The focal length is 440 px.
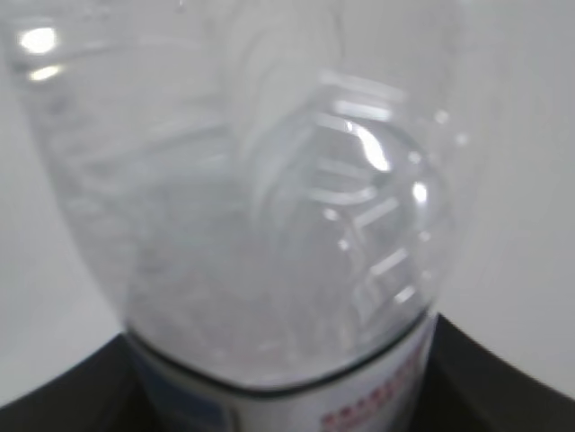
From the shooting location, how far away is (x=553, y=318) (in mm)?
285

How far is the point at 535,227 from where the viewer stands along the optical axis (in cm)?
30.7

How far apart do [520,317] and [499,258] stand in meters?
0.04

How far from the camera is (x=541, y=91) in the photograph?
341 millimetres

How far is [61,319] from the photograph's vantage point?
1.011 ft

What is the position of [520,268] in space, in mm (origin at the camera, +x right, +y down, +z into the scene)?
(156, 46, 300)

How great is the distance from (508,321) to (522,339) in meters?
0.01

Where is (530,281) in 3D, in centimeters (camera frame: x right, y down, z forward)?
(16.1, 5.4, 29.6)

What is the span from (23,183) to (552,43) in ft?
1.31

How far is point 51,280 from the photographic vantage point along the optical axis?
300 mm

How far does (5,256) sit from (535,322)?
33.3cm

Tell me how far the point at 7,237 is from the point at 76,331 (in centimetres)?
8.9

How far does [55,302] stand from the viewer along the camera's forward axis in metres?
0.30

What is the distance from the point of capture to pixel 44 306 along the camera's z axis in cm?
29.4

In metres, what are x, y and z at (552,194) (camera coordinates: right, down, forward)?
(0.185, -0.004, 0.312)

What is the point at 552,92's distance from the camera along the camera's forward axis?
33.8 cm

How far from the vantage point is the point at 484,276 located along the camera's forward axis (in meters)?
0.30

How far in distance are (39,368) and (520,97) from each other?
1.290 feet
